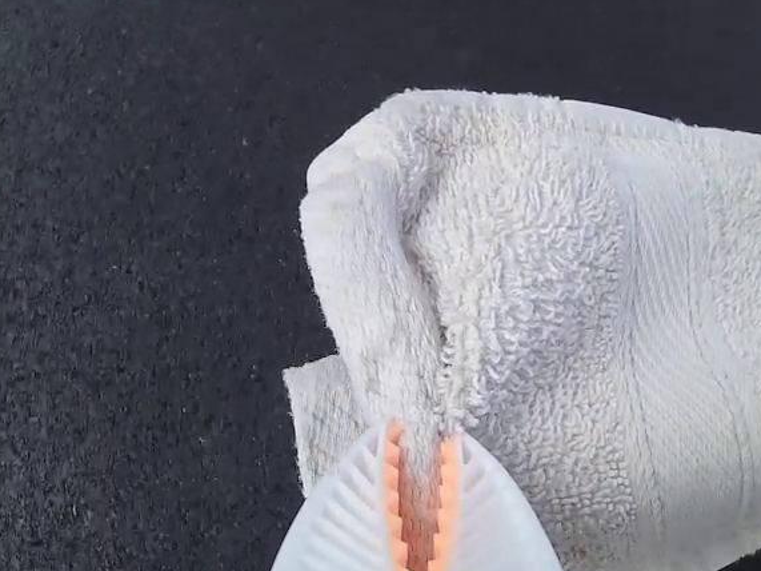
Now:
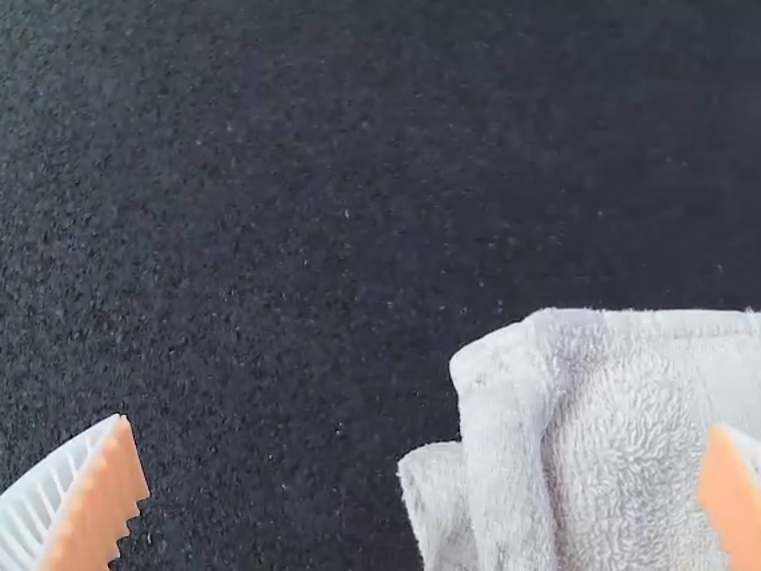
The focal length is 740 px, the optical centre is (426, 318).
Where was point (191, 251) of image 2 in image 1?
[88, 203]
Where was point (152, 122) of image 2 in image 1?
[44, 78]
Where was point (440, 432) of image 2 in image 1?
hidden
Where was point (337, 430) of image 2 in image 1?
[251, 373]
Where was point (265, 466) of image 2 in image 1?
[180, 420]
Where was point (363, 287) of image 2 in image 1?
[264, 217]
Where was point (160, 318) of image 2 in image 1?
[63, 277]
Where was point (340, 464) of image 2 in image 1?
[256, 410]
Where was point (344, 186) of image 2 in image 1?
[238, 114]
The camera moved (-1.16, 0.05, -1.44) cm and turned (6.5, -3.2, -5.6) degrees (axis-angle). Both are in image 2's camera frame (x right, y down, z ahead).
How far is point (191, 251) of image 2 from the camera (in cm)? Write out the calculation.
Match in image 1: (88, 203)
Lens distortion: too large to triangulate
Estimated depth ≈ 19.6 cm
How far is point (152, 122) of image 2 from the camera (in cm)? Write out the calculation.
Match in image 1: (44, 78)
Lens distortion: too large to triangulate
Estimated depth ≈ 21.0 cm
